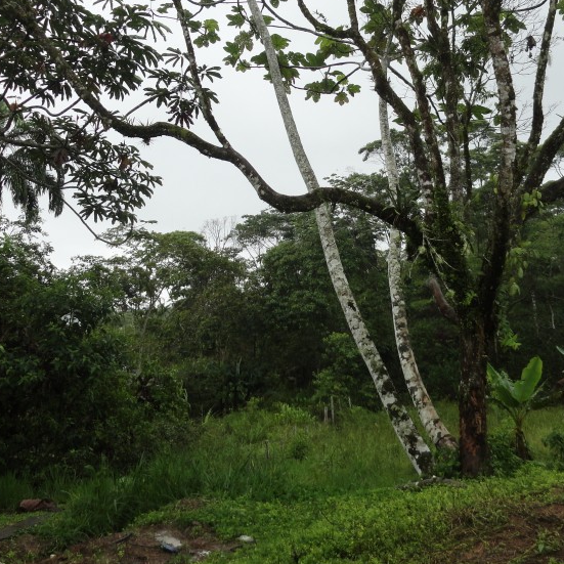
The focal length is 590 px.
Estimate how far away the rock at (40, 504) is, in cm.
530.9
